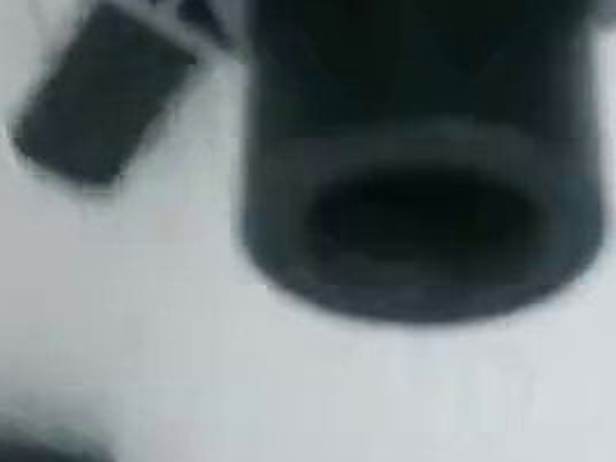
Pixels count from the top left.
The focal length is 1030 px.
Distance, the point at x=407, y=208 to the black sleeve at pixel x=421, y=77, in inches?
~0.5in

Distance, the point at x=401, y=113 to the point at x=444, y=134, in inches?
~0.1in

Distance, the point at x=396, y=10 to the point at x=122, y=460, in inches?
~8.9in

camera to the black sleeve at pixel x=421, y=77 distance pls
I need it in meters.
~0.053m

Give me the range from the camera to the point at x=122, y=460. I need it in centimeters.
~26.3cm

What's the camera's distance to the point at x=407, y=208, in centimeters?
~6.5cm

